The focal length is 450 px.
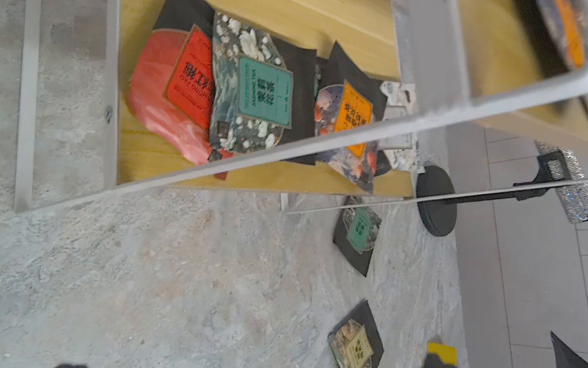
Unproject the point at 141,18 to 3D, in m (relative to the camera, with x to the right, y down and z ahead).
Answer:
(-0.085, -0.085, 0.229)

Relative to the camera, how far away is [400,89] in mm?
404

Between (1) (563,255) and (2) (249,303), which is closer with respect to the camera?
(2) (249,303)

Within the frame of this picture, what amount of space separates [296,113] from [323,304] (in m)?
0.313

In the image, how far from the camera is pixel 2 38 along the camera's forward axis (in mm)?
317

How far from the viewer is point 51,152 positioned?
339 mm

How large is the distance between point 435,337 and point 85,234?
1.888ft

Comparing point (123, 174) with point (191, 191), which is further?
point (191, 191)

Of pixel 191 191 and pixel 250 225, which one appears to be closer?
pixel 191 191

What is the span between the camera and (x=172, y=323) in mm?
406

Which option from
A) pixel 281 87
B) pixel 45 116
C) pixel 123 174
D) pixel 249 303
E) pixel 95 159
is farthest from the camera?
pixel 249 303

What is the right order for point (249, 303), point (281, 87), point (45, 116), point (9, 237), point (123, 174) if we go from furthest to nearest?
point (249, 303) > point (45, 116) > point (9, 237) > point (281, 87) > point (123, 174)

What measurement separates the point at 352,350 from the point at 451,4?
1.739 feet

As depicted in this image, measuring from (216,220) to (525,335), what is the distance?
24.08 inches

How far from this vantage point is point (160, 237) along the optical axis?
40.5cm

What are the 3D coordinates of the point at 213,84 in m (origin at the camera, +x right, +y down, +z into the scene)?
(-0.048, -0.055, 0.252)

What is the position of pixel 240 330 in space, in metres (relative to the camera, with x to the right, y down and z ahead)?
(-0.057, 0.134, 0.461)

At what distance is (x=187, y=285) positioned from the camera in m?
0.420

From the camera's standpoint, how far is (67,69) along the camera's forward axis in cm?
35.3

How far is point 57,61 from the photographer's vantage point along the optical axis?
346 millimetres

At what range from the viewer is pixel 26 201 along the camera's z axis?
12.71 inches

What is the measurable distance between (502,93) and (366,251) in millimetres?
538

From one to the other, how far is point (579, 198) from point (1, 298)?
68.9 centimetres
